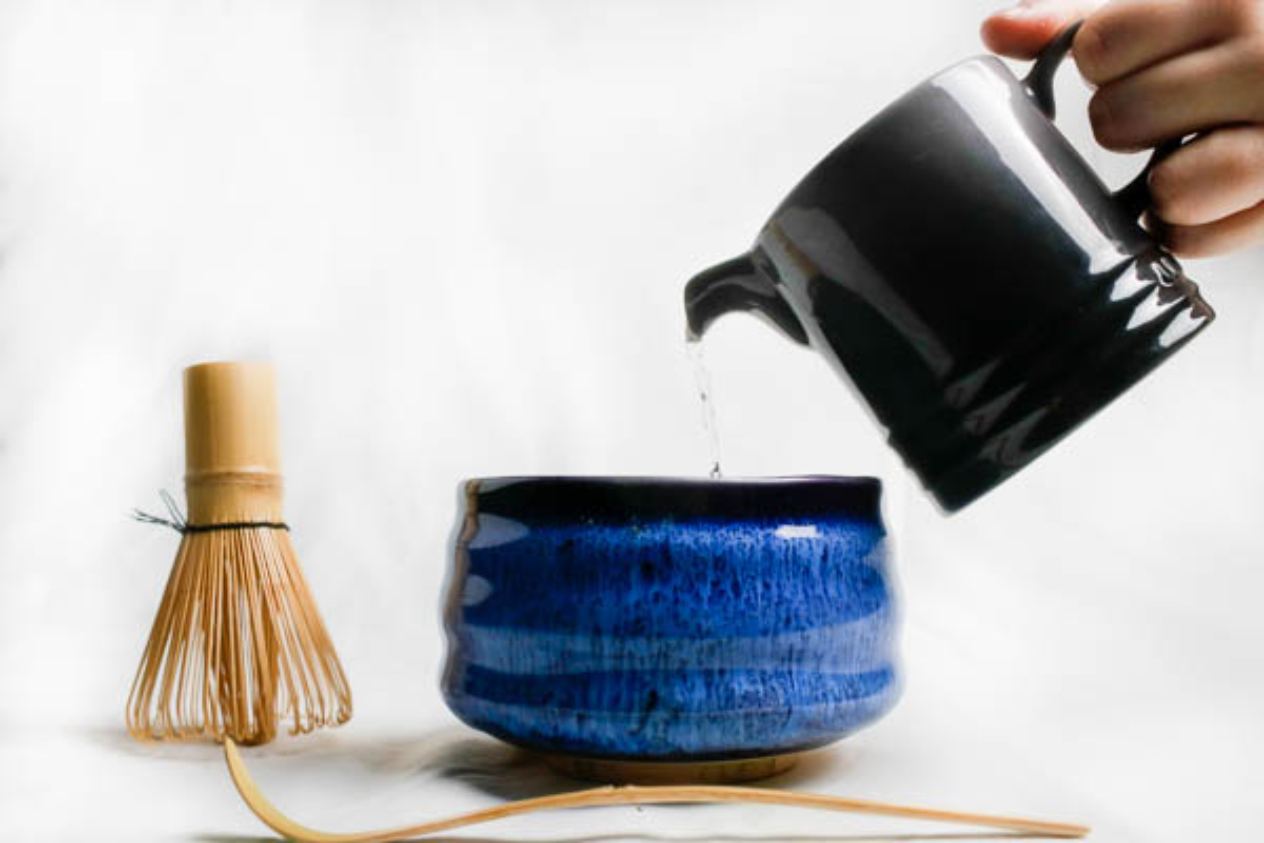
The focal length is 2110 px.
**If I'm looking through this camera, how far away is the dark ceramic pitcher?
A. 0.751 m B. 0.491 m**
B

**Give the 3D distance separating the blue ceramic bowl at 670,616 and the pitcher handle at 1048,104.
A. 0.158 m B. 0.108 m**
A

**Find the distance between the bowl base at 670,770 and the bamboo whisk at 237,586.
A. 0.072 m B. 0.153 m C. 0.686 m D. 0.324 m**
B

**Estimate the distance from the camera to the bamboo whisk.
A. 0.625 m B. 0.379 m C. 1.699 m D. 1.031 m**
A

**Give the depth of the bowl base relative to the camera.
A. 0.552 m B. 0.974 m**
A

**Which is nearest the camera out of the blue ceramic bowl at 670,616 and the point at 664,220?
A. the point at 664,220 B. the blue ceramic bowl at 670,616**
B

